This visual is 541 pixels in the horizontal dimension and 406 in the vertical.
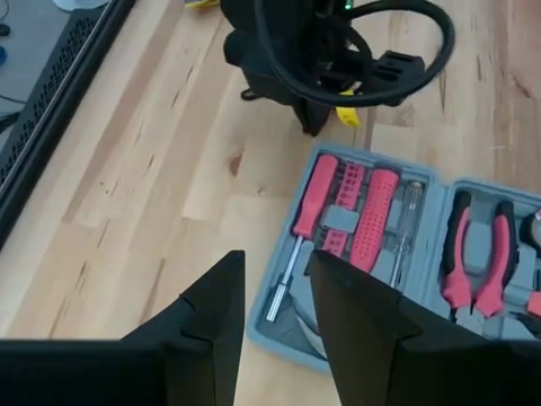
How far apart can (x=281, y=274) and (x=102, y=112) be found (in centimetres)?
30.9

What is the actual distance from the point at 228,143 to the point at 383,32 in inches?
9.66

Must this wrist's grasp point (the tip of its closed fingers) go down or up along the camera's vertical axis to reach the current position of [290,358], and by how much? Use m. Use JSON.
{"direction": "down", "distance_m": 0.108}

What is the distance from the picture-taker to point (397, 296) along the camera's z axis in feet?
0.252

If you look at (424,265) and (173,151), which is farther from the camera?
(173,151)

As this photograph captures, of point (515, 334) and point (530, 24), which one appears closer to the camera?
point (515, 334)

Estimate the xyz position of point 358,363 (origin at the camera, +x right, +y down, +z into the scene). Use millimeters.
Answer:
(18, 33, 76)

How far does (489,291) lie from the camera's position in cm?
30.7

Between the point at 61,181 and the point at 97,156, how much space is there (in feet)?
0.164

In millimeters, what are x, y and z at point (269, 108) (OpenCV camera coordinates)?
(-1, -110, 429)

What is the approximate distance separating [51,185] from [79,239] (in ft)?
0.280

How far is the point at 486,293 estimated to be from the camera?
30.7 cm

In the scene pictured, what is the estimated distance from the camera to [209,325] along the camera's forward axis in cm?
6.2

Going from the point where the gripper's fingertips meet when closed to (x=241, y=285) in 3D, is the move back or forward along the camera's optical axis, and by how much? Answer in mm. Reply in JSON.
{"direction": "back", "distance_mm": 24}

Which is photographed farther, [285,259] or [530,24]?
[530,24]

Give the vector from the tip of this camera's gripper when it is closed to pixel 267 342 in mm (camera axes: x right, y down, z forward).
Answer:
(-6, 97, 196)

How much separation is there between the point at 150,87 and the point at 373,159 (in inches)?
11.48

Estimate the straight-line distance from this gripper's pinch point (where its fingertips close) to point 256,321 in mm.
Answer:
221

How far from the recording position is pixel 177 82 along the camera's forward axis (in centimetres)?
45.9

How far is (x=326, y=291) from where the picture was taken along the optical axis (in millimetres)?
93

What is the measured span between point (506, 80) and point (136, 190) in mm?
428

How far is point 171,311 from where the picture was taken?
2.61 inches

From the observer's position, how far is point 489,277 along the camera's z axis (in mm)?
315

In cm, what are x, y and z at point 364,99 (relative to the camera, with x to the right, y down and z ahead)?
(6.5, -7.2, 26.0)

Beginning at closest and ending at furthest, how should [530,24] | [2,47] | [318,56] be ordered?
[318,56] < [530,24] < [2,47]

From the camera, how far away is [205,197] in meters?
0.386

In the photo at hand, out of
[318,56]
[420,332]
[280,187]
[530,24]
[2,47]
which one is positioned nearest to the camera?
[420,332]
